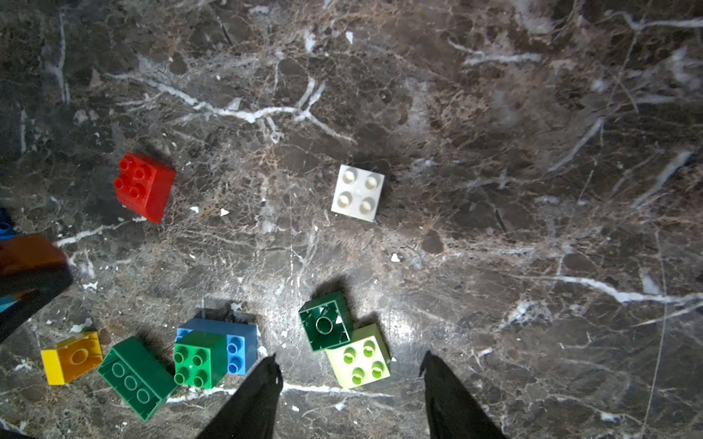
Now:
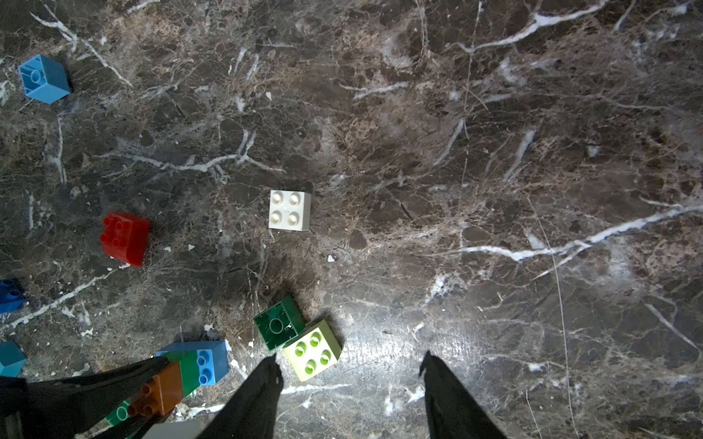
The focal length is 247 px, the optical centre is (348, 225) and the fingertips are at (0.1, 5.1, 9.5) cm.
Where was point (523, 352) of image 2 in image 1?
[599, 399]
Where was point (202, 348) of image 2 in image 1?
[232, 332]
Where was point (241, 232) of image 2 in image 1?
[289, 207]
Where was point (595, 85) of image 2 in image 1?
out of view
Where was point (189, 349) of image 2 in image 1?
[218, 332]
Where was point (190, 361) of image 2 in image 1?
[219, 347]
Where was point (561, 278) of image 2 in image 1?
[668, 331]
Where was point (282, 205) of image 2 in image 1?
[354, 186]
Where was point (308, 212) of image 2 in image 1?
[379, 199]
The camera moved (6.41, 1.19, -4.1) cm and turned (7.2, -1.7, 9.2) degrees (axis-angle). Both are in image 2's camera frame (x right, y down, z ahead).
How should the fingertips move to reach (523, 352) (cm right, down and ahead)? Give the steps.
Same point in image 1: (599, 399)
Lens distortion: small
Without the rotation = (599, 399) rotated by (-7.2, 1.7, -9.2) degrees = (671, 406)
Disparity in x = 671 - 523 = 148 px
Pixels from centre = 671 - 348 = 323 px
Depth = (focal length · move right - pixels from centre · move ahead) / disparity = (247 · 6.41 - 323 · (-4.1)) / 148 = (1583.27 - (-1324.3)) / 148 = 2907.57 / 148 = 19.6 cm
Right of the camera ≈ 14.0 cm
Down from the camera ≈ 9.4 cm
From the fingertips = (right, down, depth) - fingertips = (14.0, 9.4, 19.6) - (0.1, 5.1, 9.5) = (13.9, 4.3, 10.1) cm
Between the fingers? no
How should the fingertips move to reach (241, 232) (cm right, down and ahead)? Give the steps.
Same point in image 1: (289, 207)
Lens distortion: small
Without the rotation = (289, 207) rotated by (-7.2, 1.7, -9.2) degrees = (297, 247)
Disparity in x = 297 - 241 = 56 px
Pixels from centre = 297 - 348 = -51 px
Depth = (focal length · move right - pixels from centre · move ahead) / disparity = (247 · 6.41 - (-51) · (-4.1)) / 56 = (1583.27 - 209.1) / 56 = 1374.17 / 56 = 24.5 cm
Right of the camera = (x - centre x) · depth / focal length = (241 - 348) · 24.5 / 247 = -10.6 cm
Down from the camera = (y - centre y) · depth / focal length = (232 - 225) · 24.5 / 247 = 0.7 cm
From the fingertips = (right, down, depth) - fingertips = (-10.6, 0.7, 24.5) - (0.1, 5.1, 9.5) = (-10.7, -4.4, 15.0) cm
Between the fingers? no
